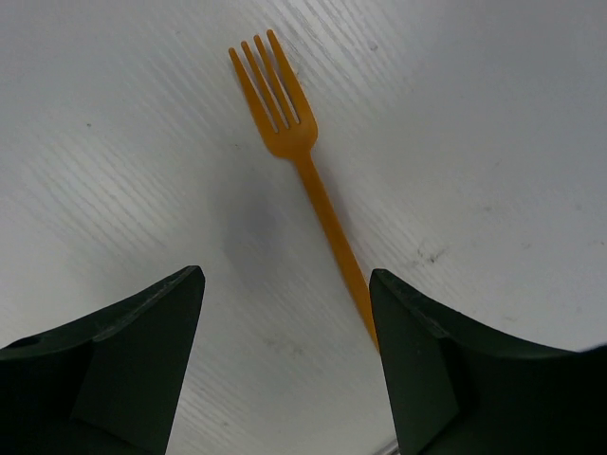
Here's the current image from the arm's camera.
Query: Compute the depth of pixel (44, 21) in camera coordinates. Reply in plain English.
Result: The distance from the camera to pixel (44, 21) is 13.3 cm.
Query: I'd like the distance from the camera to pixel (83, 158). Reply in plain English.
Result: The distance between the lens and pixel (83, 158) is 15.0 cm.
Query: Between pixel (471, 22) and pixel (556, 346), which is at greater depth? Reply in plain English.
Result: Of pixel (471, 22) and pixel (556, 346), the more distant from the viewpoint is pixel (556, 346).
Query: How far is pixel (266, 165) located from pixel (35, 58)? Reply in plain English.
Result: Pixel (266, 165) and pixel (35, 58) are 9.4 cm apart.
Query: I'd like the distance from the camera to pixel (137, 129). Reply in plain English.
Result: Pixel (137, 129) appears at a camera distance of 14.8 cm.
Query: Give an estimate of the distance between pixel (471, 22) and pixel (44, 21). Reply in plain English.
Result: The real-world distance between pixel (471, 22) and pixel (44, 21) is approximately 16.1 cm.
